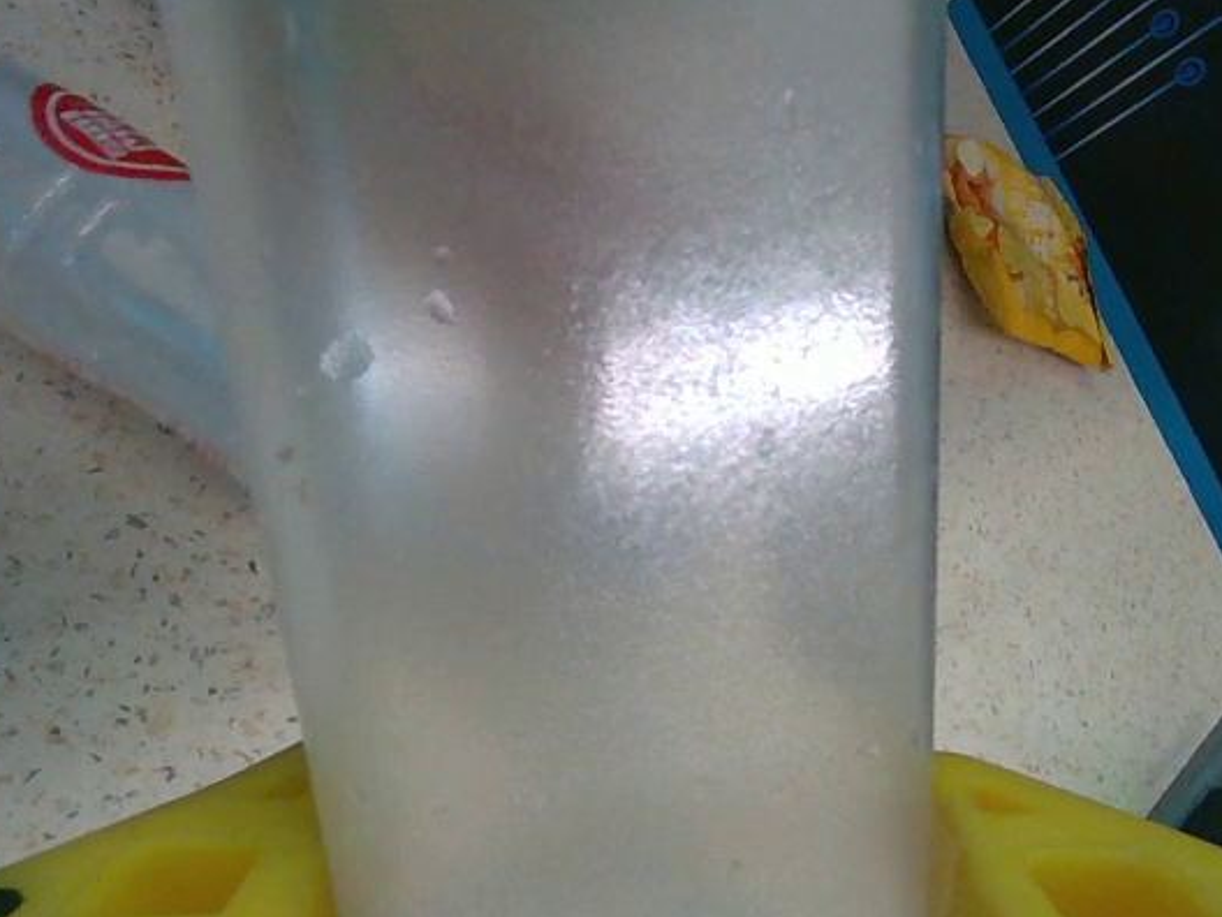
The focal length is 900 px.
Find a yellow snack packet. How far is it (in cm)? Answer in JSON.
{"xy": [1017, 232], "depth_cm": 50.5}
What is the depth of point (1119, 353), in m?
0.58
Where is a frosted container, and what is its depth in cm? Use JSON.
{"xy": [570, 195], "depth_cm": 5.4}
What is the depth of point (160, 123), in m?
0.26
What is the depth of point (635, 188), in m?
0.06
